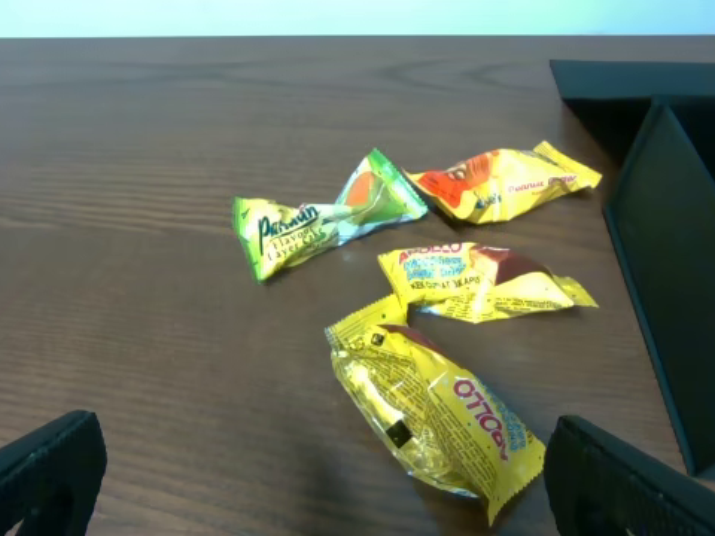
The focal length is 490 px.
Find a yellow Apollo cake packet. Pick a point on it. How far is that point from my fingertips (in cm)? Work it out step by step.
Where the fingertips would meet: at (315, 439), depth ≈ 9.5 cm
Yellow Apollo cake packet: at (461, 441), depth ≈ 19.8 cm
Forward = object depth − fingertip depth = 19.8 − 9.5 = 10.3 cm
Right of the fingertips ≈ 5.9 cm
Down from the fingertips ≈ 3.7 cm
Straight-line distance = √(forward² + right² + down²) = √(10.3² + 5.9² + 3.7²) = 12.4 cm
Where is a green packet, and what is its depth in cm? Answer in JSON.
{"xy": [285, 233], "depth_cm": 28.9}
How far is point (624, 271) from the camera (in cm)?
28.8
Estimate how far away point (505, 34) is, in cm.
55.3
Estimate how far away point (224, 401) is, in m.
0.248
